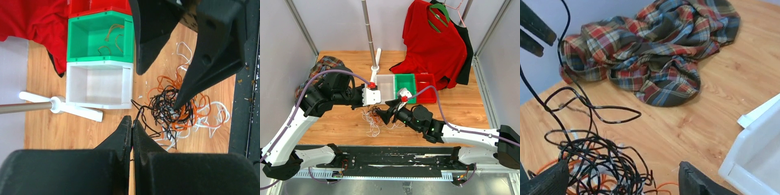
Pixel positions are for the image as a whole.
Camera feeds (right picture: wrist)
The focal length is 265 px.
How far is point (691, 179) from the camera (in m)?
0.116
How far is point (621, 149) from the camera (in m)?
0.473
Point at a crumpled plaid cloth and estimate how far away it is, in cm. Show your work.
Location: (653, 42)
Endpoints: (591, 82), (740, 19)
Apparent size = sqrt((740 - 591)^2 + (82 - 19)^2) = 162 px
Real size ≈ 37.5 cm
Distance from the camera = focal length * real size / apparent size = 265 * 37.5 / 162 = 61.3 cm
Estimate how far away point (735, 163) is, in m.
0.353
